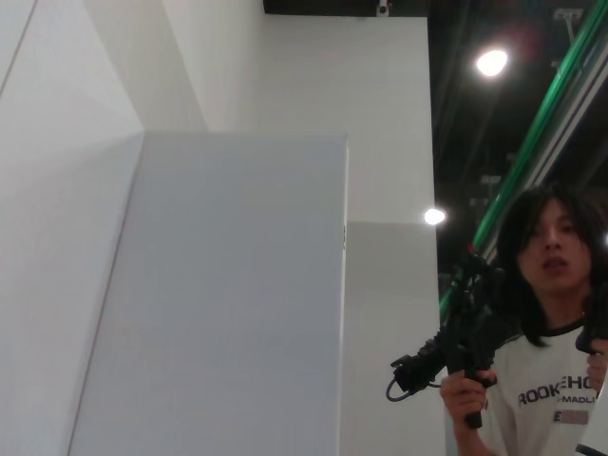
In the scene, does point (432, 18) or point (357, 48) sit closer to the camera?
point (357, 48)

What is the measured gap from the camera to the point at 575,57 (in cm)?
265.4

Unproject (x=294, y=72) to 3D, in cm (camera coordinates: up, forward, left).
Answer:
(65.0, 238.6, 1.5)

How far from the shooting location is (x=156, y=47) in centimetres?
125.4

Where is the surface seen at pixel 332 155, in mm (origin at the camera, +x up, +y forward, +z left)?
(138, 1062, -63)

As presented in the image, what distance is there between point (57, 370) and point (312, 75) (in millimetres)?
1828

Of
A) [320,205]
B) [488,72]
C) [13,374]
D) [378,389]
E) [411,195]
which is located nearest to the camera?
[13,374]

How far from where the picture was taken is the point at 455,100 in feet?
13.121

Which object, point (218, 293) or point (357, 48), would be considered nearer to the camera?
point (218, 293)

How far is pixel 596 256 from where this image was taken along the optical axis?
3.804ft

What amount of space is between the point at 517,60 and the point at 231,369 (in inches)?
131.82

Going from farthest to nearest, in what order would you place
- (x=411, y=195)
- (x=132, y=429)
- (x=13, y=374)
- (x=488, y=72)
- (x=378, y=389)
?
(x=488, y=72) > (x=411, y=195) > (x=378, y=389) > (x=132, y=429) > (x=13, y=374)

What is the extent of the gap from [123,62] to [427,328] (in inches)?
50.36

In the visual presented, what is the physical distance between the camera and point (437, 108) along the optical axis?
4119mm

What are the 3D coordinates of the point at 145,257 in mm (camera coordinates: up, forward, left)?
(-46, 967, 253)

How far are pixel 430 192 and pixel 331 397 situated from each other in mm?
1412

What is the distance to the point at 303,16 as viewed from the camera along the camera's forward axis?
252.2 centimetres

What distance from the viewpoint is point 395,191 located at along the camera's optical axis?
2.133 m

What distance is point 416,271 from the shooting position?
199.4cm

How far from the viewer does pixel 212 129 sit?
67.03 inches

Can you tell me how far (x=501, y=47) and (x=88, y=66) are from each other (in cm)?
321.4

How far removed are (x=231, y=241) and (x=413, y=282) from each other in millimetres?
1131

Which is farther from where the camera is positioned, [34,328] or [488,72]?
[488,72]
